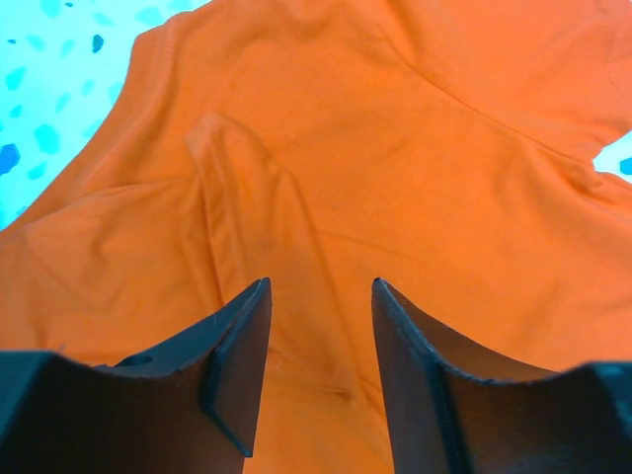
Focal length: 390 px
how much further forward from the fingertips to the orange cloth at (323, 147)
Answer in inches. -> 5 inches
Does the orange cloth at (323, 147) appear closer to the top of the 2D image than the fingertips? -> yes
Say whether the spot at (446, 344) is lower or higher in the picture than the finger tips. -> lower
